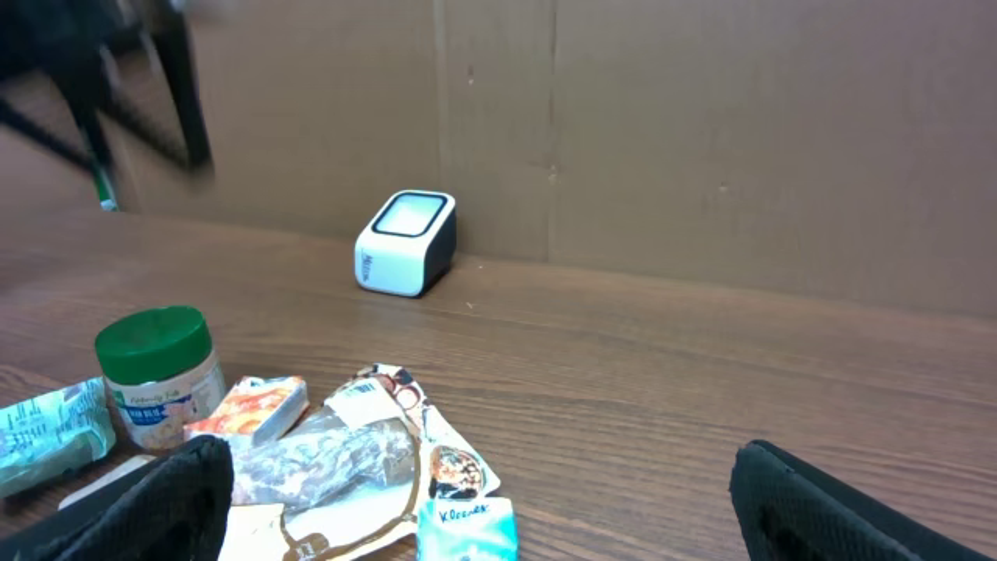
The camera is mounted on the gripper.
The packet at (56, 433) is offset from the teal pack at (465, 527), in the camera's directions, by 10.7 inches left, 1.1 inches up and 2.5 inches forward.
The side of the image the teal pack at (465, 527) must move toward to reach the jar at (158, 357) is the left.
